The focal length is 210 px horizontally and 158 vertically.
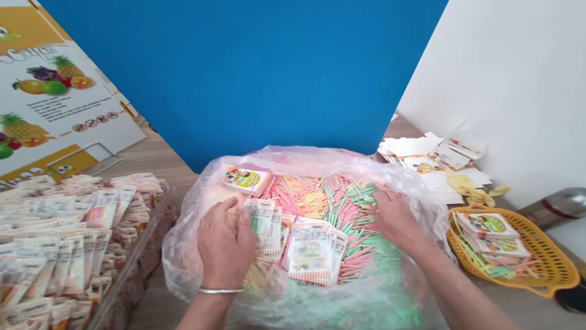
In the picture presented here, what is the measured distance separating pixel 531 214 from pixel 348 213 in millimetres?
426

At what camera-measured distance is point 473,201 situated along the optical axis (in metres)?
0.556

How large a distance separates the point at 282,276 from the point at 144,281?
312mm

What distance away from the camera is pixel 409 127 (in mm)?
900

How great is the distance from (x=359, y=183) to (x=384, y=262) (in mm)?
190

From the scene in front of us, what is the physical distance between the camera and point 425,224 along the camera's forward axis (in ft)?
1.317

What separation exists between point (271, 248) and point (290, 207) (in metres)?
0.097

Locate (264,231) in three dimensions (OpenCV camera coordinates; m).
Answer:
(-0.046, 0.145, 0.361)

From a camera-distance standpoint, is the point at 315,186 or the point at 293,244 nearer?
the point at 293,244

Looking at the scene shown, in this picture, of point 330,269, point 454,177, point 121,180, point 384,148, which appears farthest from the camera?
point 384,148

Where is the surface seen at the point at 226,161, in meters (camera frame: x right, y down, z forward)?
(-0.135, -0.010, 0.444)

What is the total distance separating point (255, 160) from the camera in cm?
43.9

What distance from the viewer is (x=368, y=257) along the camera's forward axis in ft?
1.168

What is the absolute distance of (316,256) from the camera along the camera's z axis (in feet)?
1.111

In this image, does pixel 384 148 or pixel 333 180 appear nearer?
pixel 333 180

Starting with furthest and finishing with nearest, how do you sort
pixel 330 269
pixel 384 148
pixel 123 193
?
pixel 384 148 > pixel 123 193 > pixel 330 269

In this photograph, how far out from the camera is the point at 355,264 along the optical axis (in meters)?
0.351

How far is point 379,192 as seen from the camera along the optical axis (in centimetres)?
40.0

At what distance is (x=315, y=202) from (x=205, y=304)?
251 millimetres

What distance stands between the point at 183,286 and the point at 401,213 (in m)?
0.366

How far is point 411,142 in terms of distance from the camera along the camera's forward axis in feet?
2.349

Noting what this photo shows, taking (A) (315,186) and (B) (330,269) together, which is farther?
(A) (315,186)

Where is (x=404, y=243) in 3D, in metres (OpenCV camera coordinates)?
(0.175, 0.162, 0.321)
